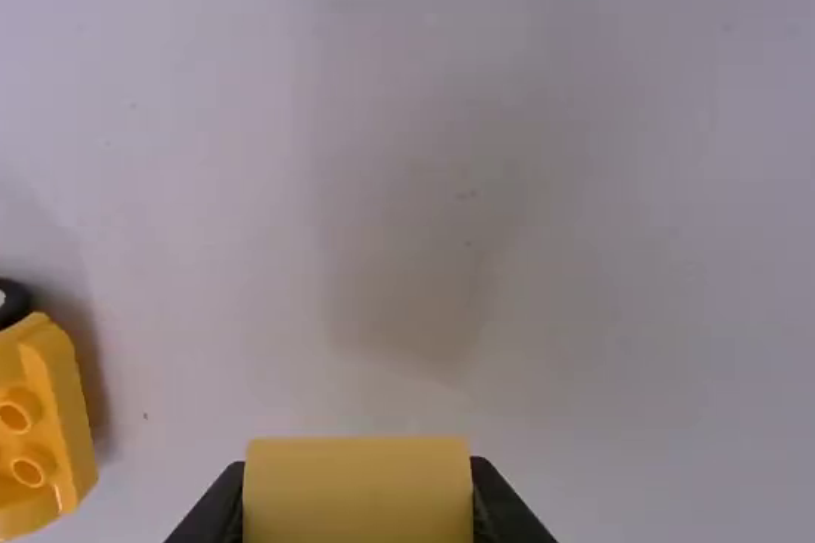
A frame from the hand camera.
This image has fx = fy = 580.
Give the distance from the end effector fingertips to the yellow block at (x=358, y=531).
0.019 meters.
